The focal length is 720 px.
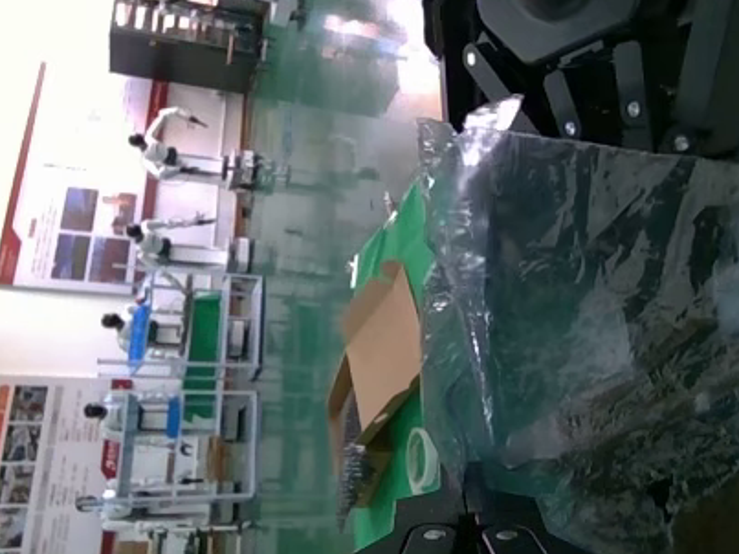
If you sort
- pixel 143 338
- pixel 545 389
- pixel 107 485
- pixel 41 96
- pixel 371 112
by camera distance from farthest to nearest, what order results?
pixel 41 96, pixel 107 485, pixel 143 338, pixel 371 112, pixel 545 389

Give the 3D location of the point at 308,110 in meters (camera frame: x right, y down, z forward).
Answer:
(-0.486, -1.357, 5.857)

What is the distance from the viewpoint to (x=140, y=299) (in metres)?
6.787

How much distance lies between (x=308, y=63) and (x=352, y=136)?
1.802 meters

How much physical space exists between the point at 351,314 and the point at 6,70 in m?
8.013

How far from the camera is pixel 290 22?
7021mm

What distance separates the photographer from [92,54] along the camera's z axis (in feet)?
26.824

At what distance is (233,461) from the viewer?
6.788m

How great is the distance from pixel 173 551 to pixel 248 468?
88.5cm

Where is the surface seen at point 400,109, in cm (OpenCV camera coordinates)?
(16.5, -87.5, 370.0)

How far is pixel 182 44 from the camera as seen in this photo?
302.43 inches

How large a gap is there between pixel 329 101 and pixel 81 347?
3.969 m

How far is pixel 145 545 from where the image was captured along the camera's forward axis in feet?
21.466

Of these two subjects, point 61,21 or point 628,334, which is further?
point 61,21

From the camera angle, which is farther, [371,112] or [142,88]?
[142,88]

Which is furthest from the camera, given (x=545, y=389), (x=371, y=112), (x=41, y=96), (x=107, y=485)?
(x=41, y=96)

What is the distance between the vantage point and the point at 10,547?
695.8 centimetres

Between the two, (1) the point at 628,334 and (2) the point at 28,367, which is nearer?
(1) the point at 628,334

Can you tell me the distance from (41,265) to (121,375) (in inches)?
56.93

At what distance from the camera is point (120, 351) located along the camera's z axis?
7564mm

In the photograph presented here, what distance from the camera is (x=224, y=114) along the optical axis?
8297 mm

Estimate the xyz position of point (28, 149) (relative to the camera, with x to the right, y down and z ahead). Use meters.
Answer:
(-3.594, -1.361, 7.834)

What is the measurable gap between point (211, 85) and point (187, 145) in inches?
29.51
